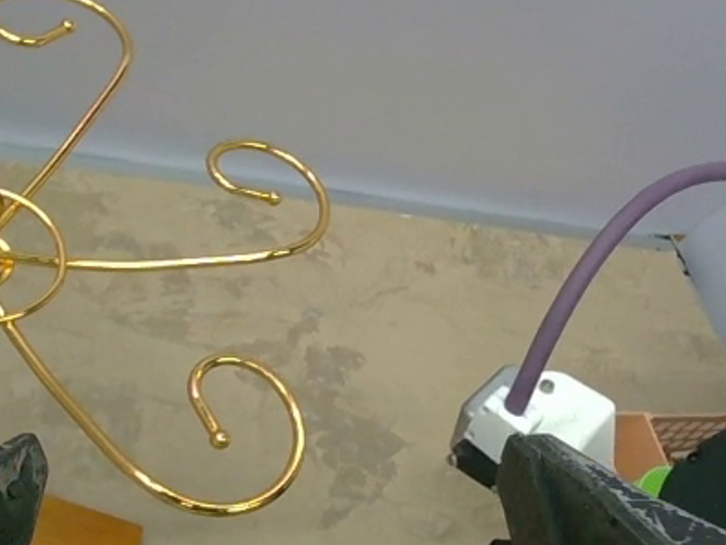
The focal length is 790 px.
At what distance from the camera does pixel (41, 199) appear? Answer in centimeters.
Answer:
About 66 centimeters
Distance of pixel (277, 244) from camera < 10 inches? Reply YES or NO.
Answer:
NO
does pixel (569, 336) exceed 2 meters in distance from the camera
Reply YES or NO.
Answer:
NO
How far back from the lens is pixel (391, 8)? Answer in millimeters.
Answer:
About 683 millimeters
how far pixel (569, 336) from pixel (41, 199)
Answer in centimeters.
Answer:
About 55 centimeters
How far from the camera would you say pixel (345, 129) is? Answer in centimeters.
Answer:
About 78 centimeters
